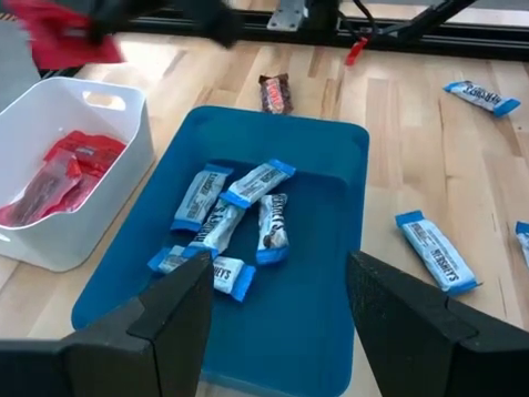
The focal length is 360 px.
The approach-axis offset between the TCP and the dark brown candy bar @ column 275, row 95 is 394 millimetres.
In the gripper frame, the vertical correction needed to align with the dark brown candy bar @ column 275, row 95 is 27 millimetres up.
